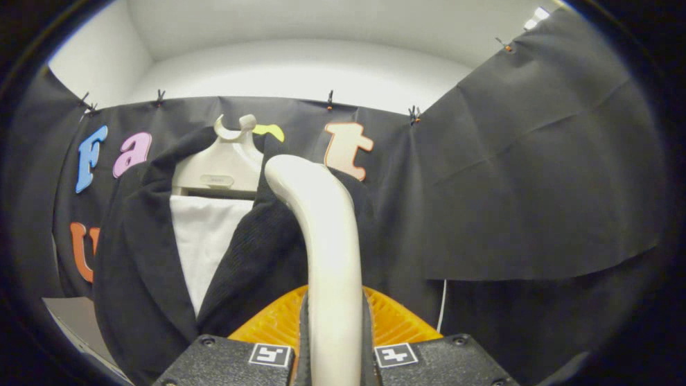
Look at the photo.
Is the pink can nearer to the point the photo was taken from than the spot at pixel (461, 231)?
I don't see any pink can in this image.
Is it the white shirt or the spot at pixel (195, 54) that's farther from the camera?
the spot at pixel (195, 54)
